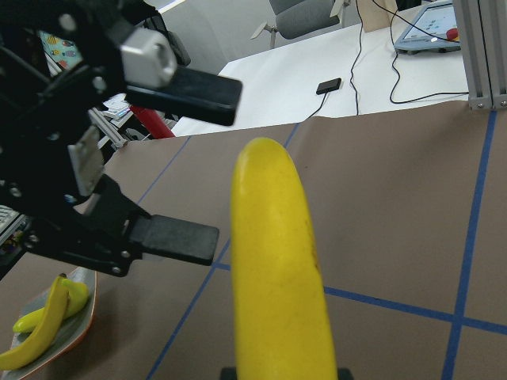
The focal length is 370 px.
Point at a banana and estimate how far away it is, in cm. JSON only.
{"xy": [282, 330], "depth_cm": 12.6}
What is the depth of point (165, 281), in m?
0.71
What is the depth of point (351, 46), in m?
1.25
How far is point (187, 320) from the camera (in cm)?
61.6
